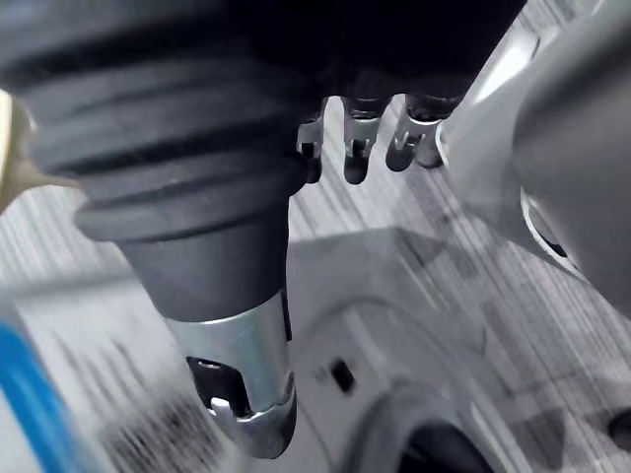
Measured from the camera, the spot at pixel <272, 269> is 0.064m away.
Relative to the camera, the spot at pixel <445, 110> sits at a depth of 0.124m.
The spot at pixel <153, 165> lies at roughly 0.048m from the camera.
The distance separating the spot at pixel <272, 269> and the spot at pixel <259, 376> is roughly 0.027m.
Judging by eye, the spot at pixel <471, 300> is 0.581m from the camera.
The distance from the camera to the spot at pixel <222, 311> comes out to 0.061m.
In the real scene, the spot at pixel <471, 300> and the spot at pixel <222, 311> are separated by 0.626m, point to point.
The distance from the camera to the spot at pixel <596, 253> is 0.157m.
